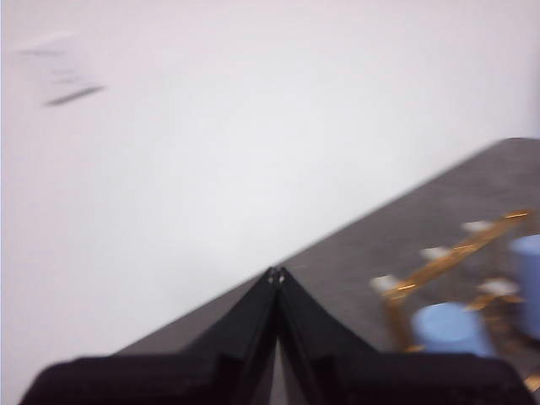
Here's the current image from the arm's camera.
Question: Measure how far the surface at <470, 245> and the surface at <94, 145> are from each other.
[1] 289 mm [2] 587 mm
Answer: [2]

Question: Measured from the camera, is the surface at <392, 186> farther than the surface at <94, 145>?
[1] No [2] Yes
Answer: [2]

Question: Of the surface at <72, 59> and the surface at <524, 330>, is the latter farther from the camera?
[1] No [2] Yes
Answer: [1]

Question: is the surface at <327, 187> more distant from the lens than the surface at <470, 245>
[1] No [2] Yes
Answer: [2]

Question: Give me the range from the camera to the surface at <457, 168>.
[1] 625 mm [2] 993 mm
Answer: [2]

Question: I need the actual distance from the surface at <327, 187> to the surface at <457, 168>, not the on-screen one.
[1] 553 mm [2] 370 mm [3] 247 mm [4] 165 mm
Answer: [2]

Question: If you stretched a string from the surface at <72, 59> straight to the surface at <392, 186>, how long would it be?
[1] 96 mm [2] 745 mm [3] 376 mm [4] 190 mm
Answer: [2]

